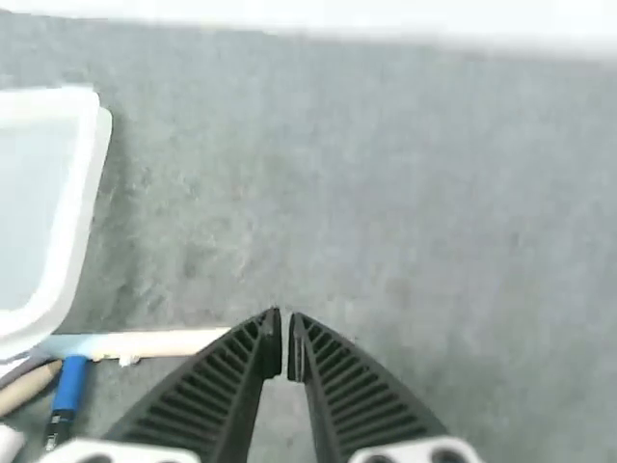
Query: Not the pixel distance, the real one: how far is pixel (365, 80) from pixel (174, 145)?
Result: 14.9cm
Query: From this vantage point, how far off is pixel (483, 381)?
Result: 20.6cm
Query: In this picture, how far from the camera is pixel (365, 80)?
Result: 33.1cm
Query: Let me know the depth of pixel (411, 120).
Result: 30.4cm
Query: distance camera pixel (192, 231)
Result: 25.4cm
